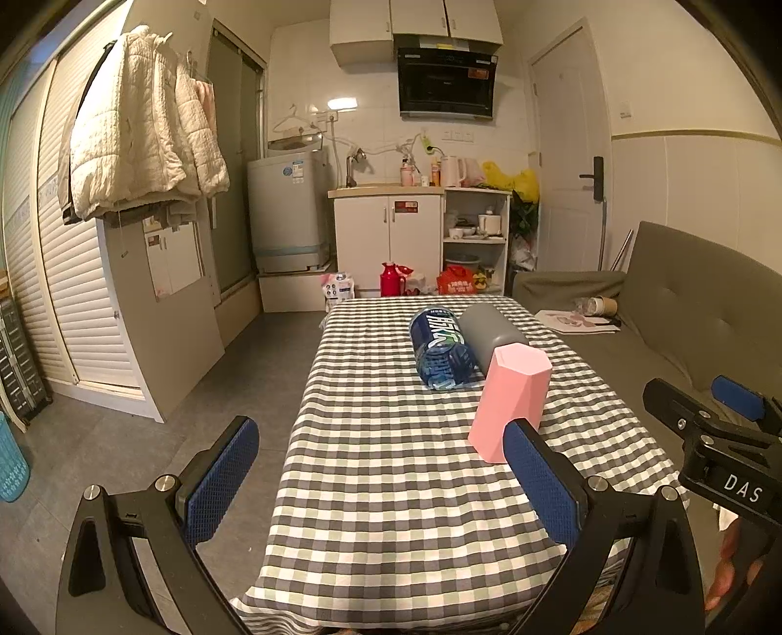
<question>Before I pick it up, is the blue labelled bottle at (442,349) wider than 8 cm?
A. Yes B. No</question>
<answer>B</answer>
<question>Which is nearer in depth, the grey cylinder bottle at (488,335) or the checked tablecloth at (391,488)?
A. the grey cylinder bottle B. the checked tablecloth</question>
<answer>B</answer>
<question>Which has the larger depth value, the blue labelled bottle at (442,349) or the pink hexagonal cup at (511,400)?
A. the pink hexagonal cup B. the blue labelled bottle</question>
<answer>B</answer>
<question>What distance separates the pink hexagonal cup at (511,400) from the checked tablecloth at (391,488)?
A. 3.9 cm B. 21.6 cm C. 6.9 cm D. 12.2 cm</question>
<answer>D</answer>
